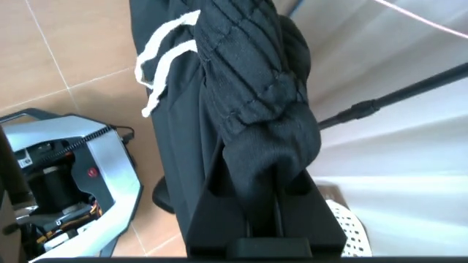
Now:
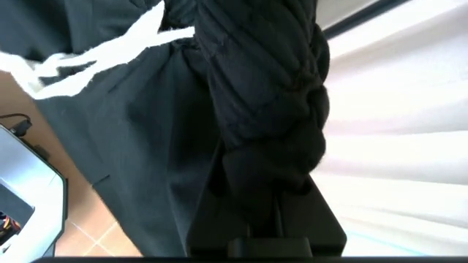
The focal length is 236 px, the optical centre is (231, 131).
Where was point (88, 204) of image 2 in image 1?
[151, 216]
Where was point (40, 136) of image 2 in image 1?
[135, 149]
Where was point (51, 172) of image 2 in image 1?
[134, 177]
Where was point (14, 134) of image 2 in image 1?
[122, 141]
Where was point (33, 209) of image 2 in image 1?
[113, 202]
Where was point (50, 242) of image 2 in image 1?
[115, 234]
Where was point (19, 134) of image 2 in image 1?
[124, 142]
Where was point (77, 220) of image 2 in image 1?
[139, 227]
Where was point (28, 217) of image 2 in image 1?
[108, 208]
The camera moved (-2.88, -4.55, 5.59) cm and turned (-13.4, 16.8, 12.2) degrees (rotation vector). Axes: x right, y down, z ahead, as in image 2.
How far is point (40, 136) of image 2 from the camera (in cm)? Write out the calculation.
In image 1: (135, 149)
Lens distortion: small
Corrected for the turn = (135, 149) rotated by (13.4, -16.8, -12.2) degrees = (42, 124)
Parallax in y = 124 - 136 = -12 px
Pixels from centre = 124 - 131 = -7 px
Depth = (focal length · move down - pixels from centre · move ahead) / parallax = (236 · (-4.55) - (-7) · 5.59) / (-12) = (-1073.8 - (-39.13)) / (-12) = -1034.67 / (-12) = 86.2 cm
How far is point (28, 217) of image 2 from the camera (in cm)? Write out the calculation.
In image 1: (108, 208)
Lens distortion: small
Corrected for the turn = (108, 208) rotated by (13.4, -16.8, -12.2) degrees = (32, 195)
Parallax in y = 195 - 217 = -22 px
Pixels from centre = 195 - 131 = 64 px
Depth = (focal length · move down - pixels from centre · move ahead) / parallax = (236 · (-4.55) - 64 · 5.59) / (-22) = (-1073.8 - 357.76) / (-22) = -1431.56 / (-22) = 65.1 cm
